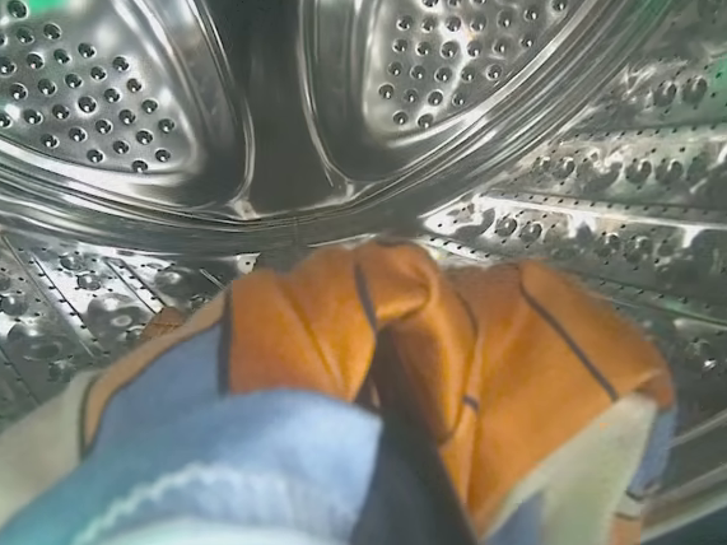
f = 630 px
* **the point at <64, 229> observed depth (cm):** 35.5
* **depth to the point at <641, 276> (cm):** 28.8
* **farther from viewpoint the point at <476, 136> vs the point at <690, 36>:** point at <476, 136>
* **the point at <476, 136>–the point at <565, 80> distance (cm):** 6.1
